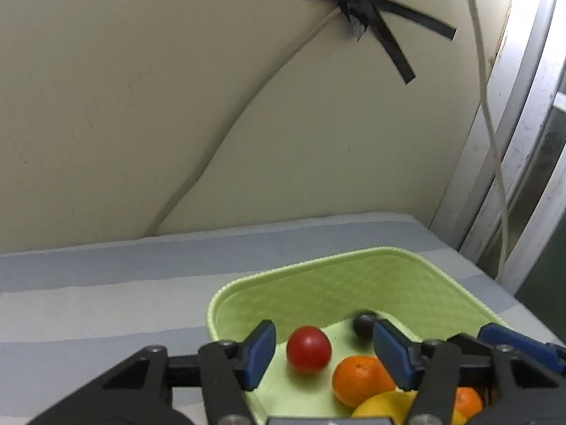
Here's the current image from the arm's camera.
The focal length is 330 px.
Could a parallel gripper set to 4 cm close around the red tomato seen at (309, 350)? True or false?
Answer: True.
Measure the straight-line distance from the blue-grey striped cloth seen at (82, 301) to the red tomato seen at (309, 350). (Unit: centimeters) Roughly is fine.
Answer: Around 18 cm.
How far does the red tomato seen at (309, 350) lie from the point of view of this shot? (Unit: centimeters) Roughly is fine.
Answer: About 19 cm from the camera.
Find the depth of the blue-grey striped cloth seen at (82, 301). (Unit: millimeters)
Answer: Maybe 201 mm.
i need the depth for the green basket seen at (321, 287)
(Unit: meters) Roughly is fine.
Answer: The green basket seen at (321, 287) sits about 0.22 m away.
